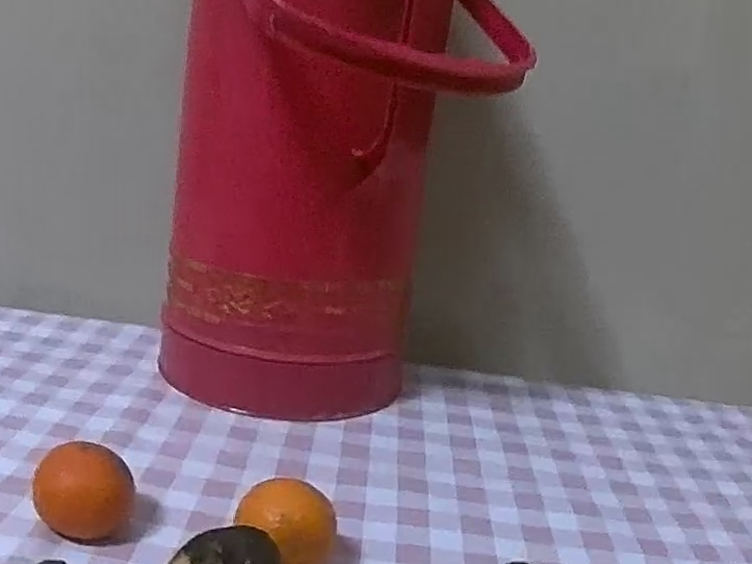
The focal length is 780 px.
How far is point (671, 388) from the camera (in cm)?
54.8
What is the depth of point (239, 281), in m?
0.413
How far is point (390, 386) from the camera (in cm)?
46.0
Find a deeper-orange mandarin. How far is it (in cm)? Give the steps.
Location: (85, 506)
Endpoints: (31, 493), (136, 493)
Size in the image = 136 - 31 = 105 px
Physical size: about 4.2 cm
Distance from the camera = focal length * physical size / size in the image = 780 * 4.2 / 105 = 31.2 cm
